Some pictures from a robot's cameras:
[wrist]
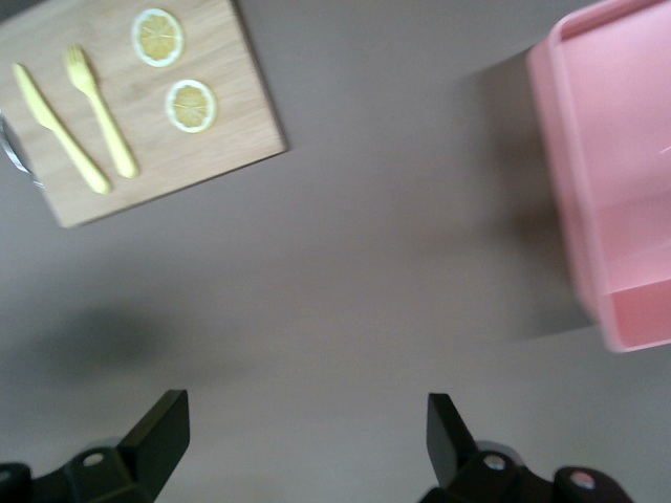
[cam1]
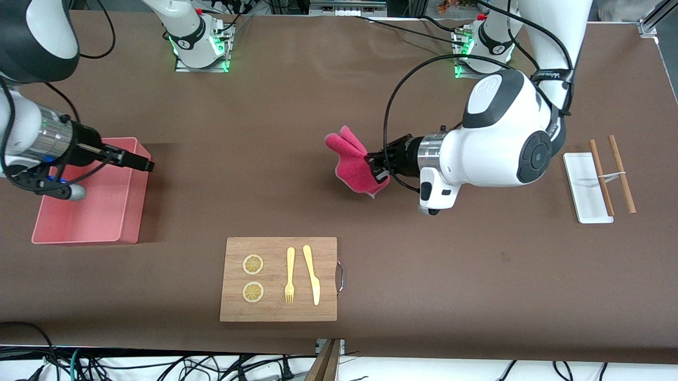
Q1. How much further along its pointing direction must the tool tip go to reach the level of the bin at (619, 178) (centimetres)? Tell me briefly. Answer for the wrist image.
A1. 29.1 centimeters or so.

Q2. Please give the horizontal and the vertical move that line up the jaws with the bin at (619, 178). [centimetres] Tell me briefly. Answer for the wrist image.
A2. That's 32.3 centimeters to the right and 10.9 centimeters up.

